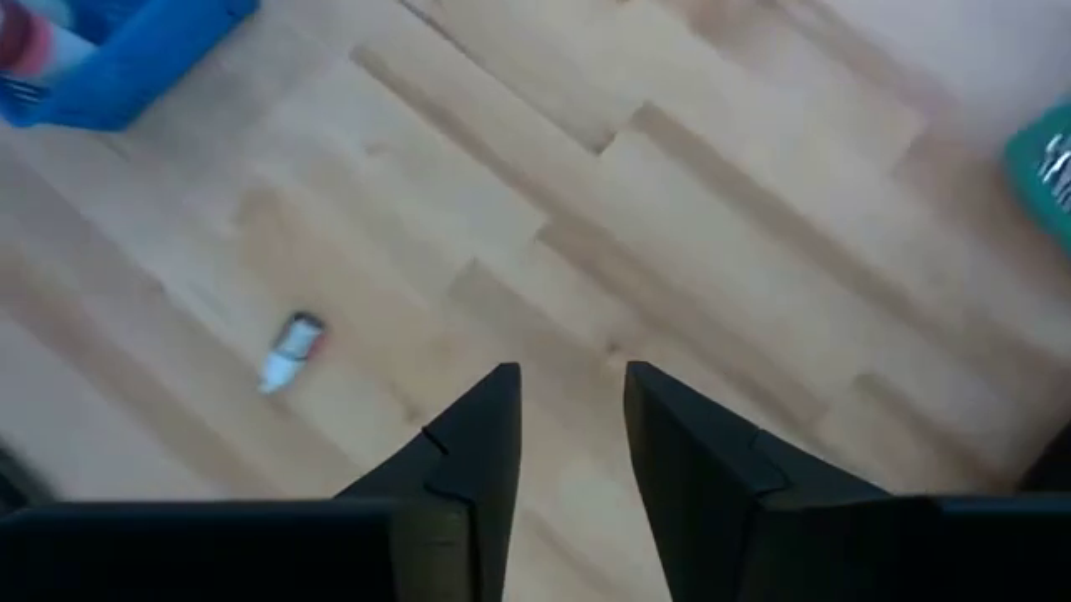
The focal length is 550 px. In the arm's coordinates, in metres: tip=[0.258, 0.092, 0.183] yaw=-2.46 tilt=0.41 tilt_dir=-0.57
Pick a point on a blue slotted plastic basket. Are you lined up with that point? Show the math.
Blue slotted plastic basket: pixel (154, 35)
Spot straight below the gripper: (600, 341)
Offset right in the picture ~ -0.237 m
Offset up in the picture ~ 0.165 m
Picture right, in the arm's axes = (cos(yaw), sin(yaw)) = (cos(-2.46), sin(-2.46)) = (-0.777, -0.630)
Picture up, in the arm's axes = (-sin(yaw), cos(yaw)) = (0.630, -0.777)
Move = offset right * picture right + offset up * picture up = -0.237 * (-0.777, -0.630) + 0.165 * (0.630, -0.777) = (0.288, 0.021) m
Target = tip + move = (0.258, 0.092) + (0.288, 0.021) = (0.546, 0.113) m
Distance to move = sqrt(0.288**2 + 0.021**2) = 0.289 m
Lined up (within 0.02 m)? 0.289 >= 0.02, so no
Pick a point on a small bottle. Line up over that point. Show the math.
Small bottle: pixel (303, 333)
Spot straight below the gripper: (600, 341)
Offset right in the picture ~ -0.163 m
Offset up in the picture ~ 0.005 m
Picture right, in the arm's axes = (cos(yaw), sin(yaw)) = (cos(-2.46), sin(-2.46)) = (-0.777, -0.630)
Picture up, in the arm's axes = (-sin(yaw), cos(yaw)) = (0.630, -0.777)
Move = offset right * picture right + offset up * picture up = -0.163 * (-0.777, -0.630) + 0.005 * (0.630, -0.777) = (0.130, 0.099) m
Target = tip + move = (0.258, 0.092) + (0.130, 0.099) = (0.388, 0.191) m
Distance to move = sqrt(0.130**2 + 0.099**2) = 0.163 m
Already lined up (within 0.02 m)? 0.163 >= 0.02, so no
